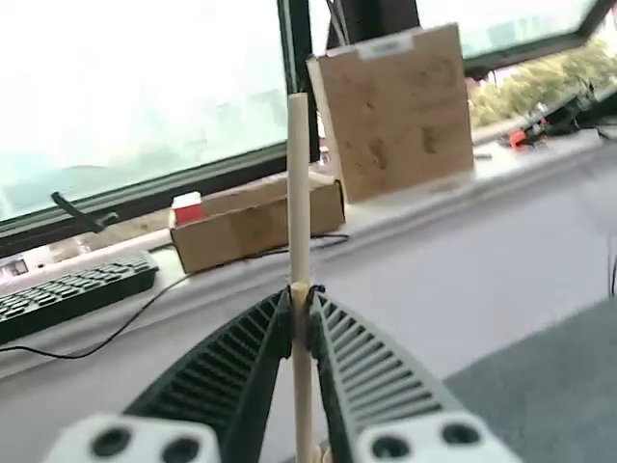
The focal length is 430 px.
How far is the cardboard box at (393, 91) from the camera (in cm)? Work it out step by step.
Physical size ≈ 19.4 cm
Endpoints: (380, 38), (416, 183)
Size in the image = √((416 - 380)² + (183 - 38)²) = 149 px
Depth = focal length · physical size / size in the image = 430 · 19.4 / 149 = 56.0 cm
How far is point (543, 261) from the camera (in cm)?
64.3
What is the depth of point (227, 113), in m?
0.739
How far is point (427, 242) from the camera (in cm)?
57.3
